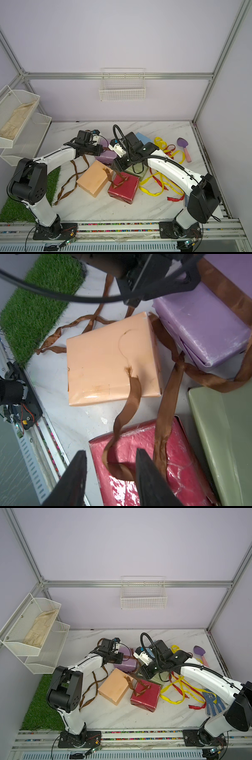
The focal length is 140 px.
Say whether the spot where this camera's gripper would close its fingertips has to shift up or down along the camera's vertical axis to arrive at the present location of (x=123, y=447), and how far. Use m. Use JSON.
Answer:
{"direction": "down", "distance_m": 0.040}

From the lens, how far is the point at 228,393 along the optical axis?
18.3 cm

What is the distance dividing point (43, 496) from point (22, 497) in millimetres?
77

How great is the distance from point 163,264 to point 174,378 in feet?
0.470

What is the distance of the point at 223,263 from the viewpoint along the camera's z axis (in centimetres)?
18.6

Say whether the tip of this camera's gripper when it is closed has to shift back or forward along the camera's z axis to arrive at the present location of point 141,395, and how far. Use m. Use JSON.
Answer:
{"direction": "forward", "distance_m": 0.119}

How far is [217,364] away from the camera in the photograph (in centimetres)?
18.3

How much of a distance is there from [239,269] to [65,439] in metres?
0.400

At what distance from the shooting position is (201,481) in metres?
0.178

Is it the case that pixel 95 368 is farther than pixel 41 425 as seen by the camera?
No

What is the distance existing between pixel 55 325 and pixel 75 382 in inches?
8.59

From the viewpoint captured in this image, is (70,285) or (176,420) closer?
(176,420)

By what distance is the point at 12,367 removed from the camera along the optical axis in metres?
0.387

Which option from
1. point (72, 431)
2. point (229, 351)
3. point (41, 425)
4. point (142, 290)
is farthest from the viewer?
point (41, 425)

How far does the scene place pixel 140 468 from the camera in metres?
0.086

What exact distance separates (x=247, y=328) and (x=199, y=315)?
5.0 centimetres

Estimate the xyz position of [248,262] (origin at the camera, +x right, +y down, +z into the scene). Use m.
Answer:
(0.139, -0.126, 0.179)

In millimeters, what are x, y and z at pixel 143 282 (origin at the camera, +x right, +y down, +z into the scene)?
(15, -80, 126)

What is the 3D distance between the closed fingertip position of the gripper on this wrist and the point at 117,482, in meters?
0.133

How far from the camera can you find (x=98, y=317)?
32.9 centimetres

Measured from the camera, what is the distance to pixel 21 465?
0.356 m

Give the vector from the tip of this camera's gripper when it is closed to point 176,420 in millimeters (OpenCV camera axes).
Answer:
(74, -1, 96)

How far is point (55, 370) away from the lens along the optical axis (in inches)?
14.06

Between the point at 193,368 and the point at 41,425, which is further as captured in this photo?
the point at 41,425

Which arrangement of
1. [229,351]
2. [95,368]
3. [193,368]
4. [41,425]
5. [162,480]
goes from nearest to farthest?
[162,480]
[229,351]
[193,368]
[95,368]
[41,425]

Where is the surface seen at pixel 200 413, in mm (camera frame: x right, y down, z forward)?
(91, 39, 190)

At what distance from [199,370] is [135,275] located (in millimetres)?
139
